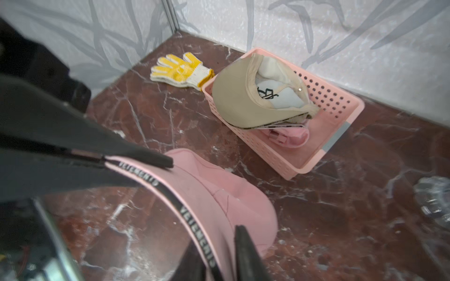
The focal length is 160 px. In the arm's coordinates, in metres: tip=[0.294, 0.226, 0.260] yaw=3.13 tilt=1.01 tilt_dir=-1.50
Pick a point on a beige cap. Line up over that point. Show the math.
Beige cap: pixel (246, 110)
Going straight down, the gripper lands at: (220, 231)
Gap right in the picture ~ 0.033 m
Gap up in the picture ~ 0.210 m
Picture right, in the arm's axes = (cos(yaw), sin(yaw)) = (cos(3.13), sin(3.13)) = (-1.000, 0.012)
Picture up, in the arm's axes = (-sin(yaw), cos(yaw)) = (-0.012, -1.000)
Move = gap right * picture right + gap up * picture up = 0.033 * (-1.000, 0.012) + 0.210 * (-0.012, -1.000) = (-0.036, -0.210) m
Target = tip + move = (0.294, 0.226) + (-0.036, -0.210) = (0.258, 0.016) m
Length of the move = sqrt((-0.036)**2 + (-0.210)**2) = 0.213 m
Lined up to begin with (within 0.02 m)? 0.213 >= 0.02, so no
